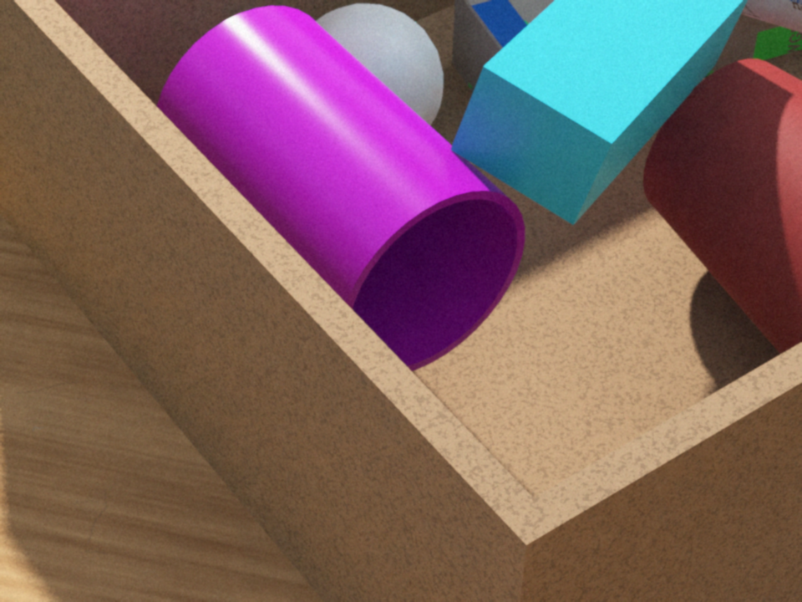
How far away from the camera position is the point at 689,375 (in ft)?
2.105

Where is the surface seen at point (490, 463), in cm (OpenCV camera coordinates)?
(2.1, 3.8, 46.4)

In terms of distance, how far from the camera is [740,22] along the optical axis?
73.5 cm

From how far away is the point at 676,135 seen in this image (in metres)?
0.630

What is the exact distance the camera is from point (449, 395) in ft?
2.080

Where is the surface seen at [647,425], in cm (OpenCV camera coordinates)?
(7.9, 4.0, 62.6)

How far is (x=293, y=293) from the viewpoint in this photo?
1.645 feet

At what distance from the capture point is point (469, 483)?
0.459m

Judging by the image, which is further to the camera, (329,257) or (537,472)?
(537,472)

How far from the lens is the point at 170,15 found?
2.257 feet

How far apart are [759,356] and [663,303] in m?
0.038

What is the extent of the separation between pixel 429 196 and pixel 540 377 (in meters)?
0.109

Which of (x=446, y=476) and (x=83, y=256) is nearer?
(x=446, y=476)

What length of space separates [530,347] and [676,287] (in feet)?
0.193

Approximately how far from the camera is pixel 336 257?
556mm

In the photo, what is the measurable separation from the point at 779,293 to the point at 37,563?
239mm

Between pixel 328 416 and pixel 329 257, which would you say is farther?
pixel 329 257

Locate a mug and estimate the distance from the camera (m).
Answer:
(349,178), 0.562 m
